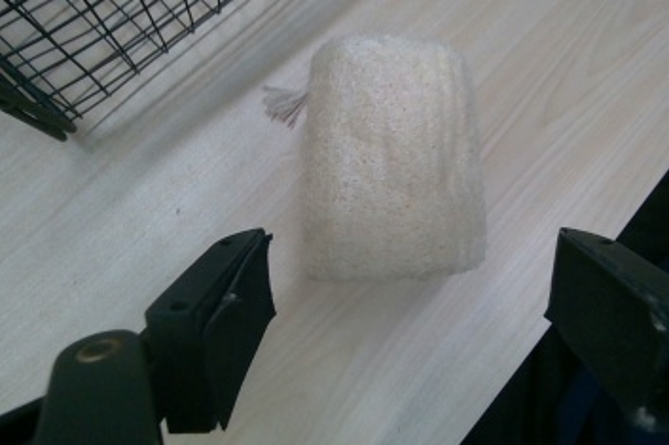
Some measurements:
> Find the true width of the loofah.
About 60 millimeters across.
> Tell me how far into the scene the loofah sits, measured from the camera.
It's about 124 millimeters away.
